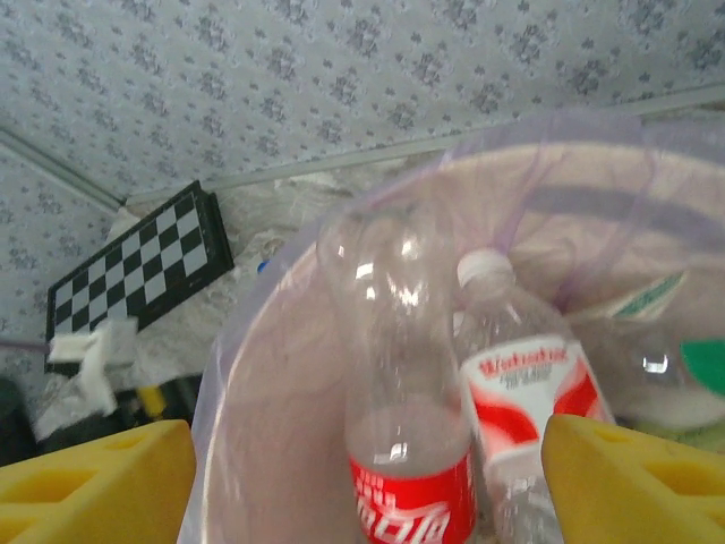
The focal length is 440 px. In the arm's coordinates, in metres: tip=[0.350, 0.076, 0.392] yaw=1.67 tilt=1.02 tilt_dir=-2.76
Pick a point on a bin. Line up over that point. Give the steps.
Bin: at (259, 375)
Spot straight below the gripper: (486, 481)
Error right in the picture ≈ -0.099 m
Error up in the picture ≈ 0.051 m
Picture right, in the arm's axes = (cos(yaw), sin(yaw)) = (cos(1.67), sin(1.67)) = (-0.099, 0.995)
Picture up, in the arm's axes = (-sin(yaw), cos(yaw)) = (-0.995, -0.099)
Move = error right × picture right + error up × picture up = -0.099 × (-0.099, 0.995) + 0.051 × (-0.995, -0.099) = (-0.041, -0.104) m
Goal = tip + move = (0.350, 0.076) + (-0.041, -0.104) = (0.309, -0.028) m
Distance to move = √((-0.041)² + (-0.104)²) = 0.112 m
Lined up before moving (within 0.02 m)? 0.112 ≥ 0.02, so no
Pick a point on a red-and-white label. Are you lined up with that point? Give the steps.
Red-and-white label: at (527, 380)
Spot straight below the gripper: (486, 481)
Error right in the picture ≈ 0.026 m
Error up in the picture ≈ 0.040 m
Picture right, in the arm's axes = (cos(yaw), sin(yaw)) = (cos(1.67), sin(1.67)) = (-0.099, 0.995)
Picture up, in the arm's axes = (-sin(yaw), cos(yaw)) = (-0.995, -0.099)
Move = error right × picture right + error up × picture up = 0.026 × (-0.099, 0.995) + 0.040 × (-0.995, -0.099) = (-0.042, 0.022) m
Goal = tip + move = (0.350, 0.076) + (-0.042, 0.022) = (0.308, 0.098) m
Distance to move = √((-0.042)² + 0.022²) = 0.047 m
Lined up (within 0.02 m)? 0.047 ≥ 0.02, so no
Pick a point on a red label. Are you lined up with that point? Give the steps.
Red label: at (421, 502)
Spot straight below the gripper: (486, 481)
Error right in the picture ≈ -0.029 m
Error up in the picture ≈ -0.007 m
Picture right, in the arm's axes = (cos(yaw), sin(yaw)) = (cos(1.67), sin(1.67)) = (-0.099, 0.995)
Picture up, in the arm's axes = (-sin(yaw), cos(yaw)) = (-0.995, -0.099)
Move = error right × picture right + error up × picture up = -0.029 × (-0.099, 0.995) + (-0.007) × (-0.995, -0.099) = (0.010, -0.028) m
Goal = tip + move = (0.350, 0.076) + (0.010, -0.028) = (0.360, 0.048) m
Distance to move = √(0.010² + (-0.028)²) = 0.030 m
Lined up (within 0.02 m)? 0.030 ≥ 0.02, so no
